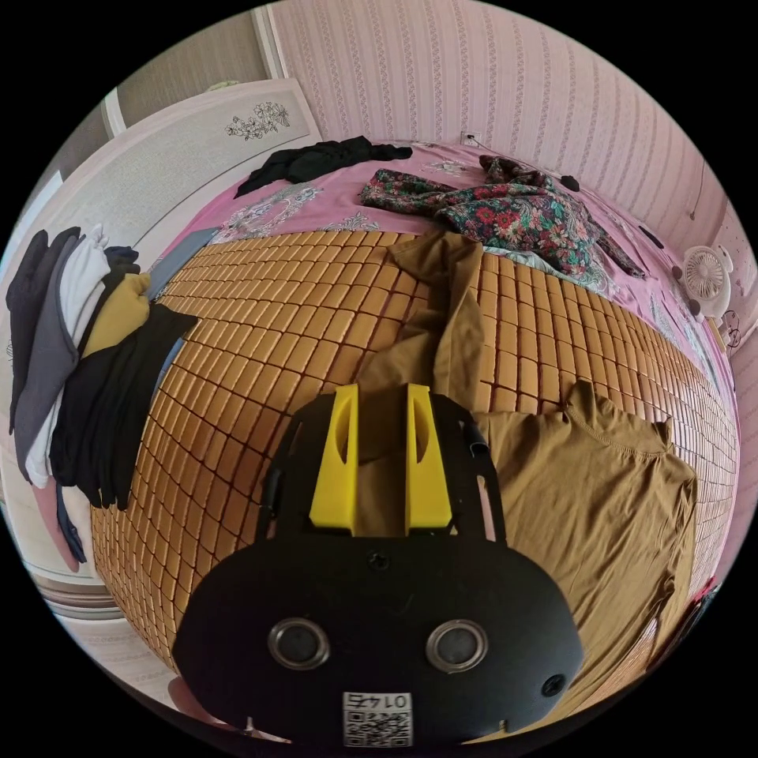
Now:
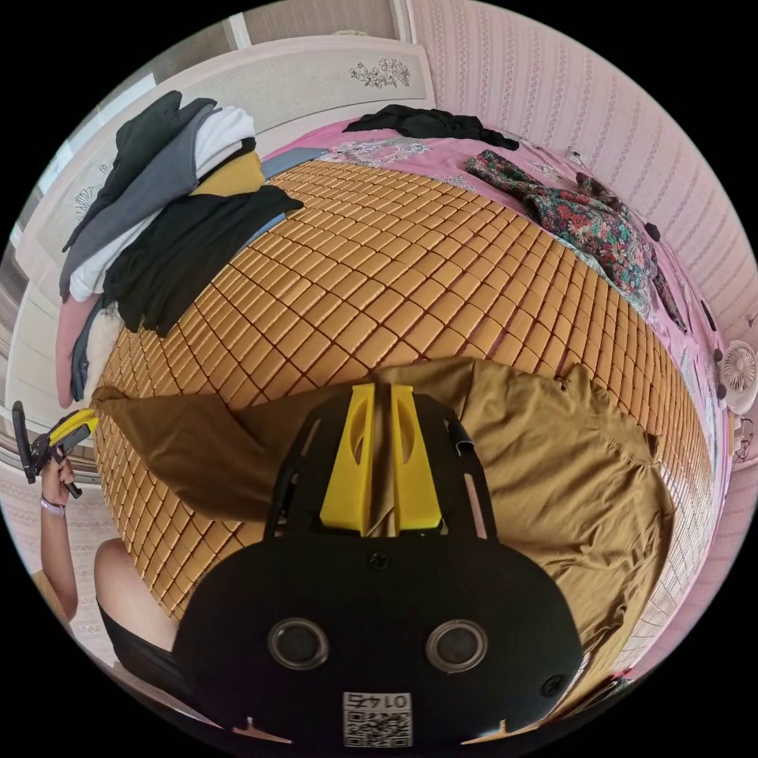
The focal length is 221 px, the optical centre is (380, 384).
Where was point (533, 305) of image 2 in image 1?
[485, 366]
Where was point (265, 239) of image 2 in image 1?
[172, 376]
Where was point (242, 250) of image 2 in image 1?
[155, 396]
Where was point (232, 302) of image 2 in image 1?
[165, 467]
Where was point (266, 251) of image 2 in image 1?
[176, 395]
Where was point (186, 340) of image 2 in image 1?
[144, 512]
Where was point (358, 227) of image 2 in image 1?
[256, 334]
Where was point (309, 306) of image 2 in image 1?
[234, 467]
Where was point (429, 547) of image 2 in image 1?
on the gripper
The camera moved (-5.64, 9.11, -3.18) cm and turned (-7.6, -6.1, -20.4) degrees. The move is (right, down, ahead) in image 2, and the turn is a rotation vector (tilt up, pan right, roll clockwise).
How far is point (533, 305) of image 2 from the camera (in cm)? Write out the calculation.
Same point in image 1: (485, 366)
Lens distortion: too large to triangulate
Estimated depth ~ 21.7 cm
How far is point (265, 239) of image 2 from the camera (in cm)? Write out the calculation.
Same point in image 1: (172, 376)
Lens distortion: too large to triangulate
Estimated depth ~ 28.0 cm
